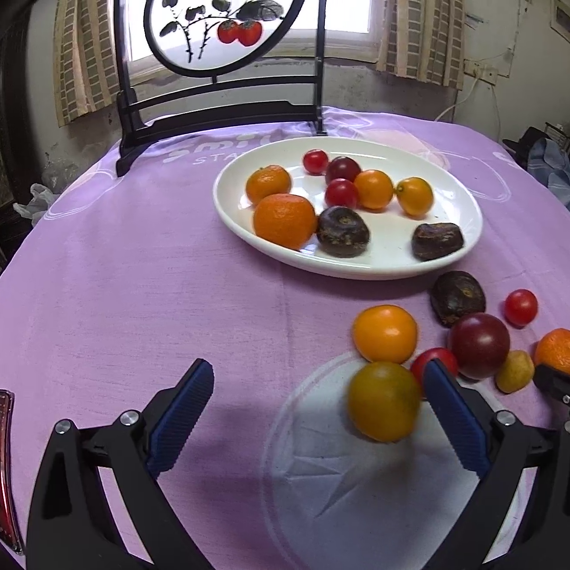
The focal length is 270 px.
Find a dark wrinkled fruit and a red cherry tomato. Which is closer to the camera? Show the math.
Dark wrinkled fruit: at (456, 293), depth: about 16.7 cm
Red cherry tomato: at (342, 193), depth: about 22.1 cm
Comparison: 16.7 < 22.1
Closer: dark wrinkled fruit
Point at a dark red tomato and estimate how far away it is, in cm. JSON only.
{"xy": [522, 303], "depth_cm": 16.3}
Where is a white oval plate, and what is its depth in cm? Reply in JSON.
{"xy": [388, 258], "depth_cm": 20.3}
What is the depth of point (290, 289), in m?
0.19
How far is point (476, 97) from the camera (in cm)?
80.8
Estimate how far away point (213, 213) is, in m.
0.24
